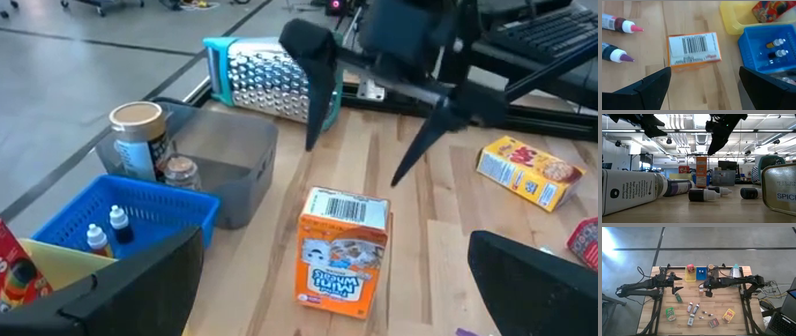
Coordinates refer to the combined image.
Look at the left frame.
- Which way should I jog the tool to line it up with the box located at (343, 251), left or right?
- Right.
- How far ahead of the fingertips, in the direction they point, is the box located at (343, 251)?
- About 7.0 inches.
